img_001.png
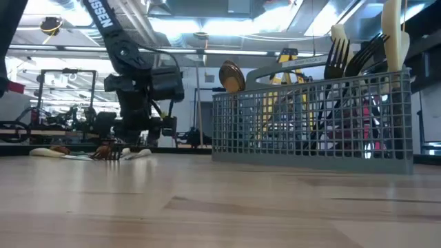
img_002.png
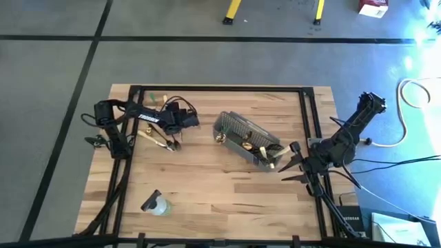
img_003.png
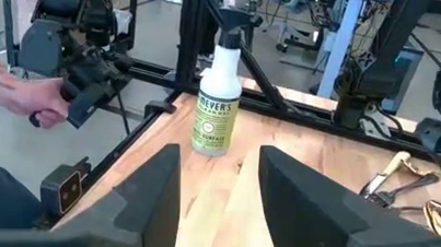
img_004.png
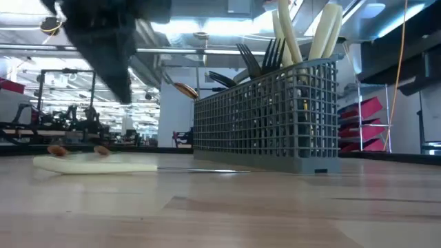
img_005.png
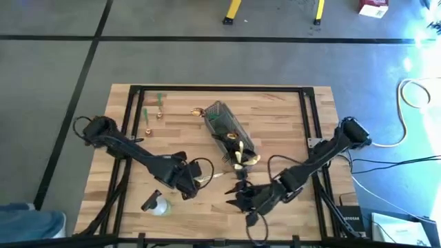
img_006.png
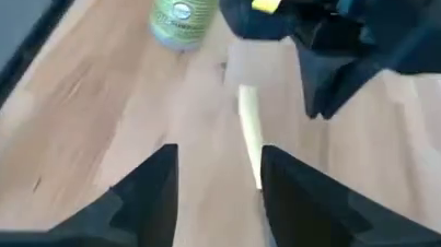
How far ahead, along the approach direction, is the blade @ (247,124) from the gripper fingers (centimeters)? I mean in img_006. 22.8
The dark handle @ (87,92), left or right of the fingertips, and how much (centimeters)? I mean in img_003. 14.9 left
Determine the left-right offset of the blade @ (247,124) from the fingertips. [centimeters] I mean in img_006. 4.8 right
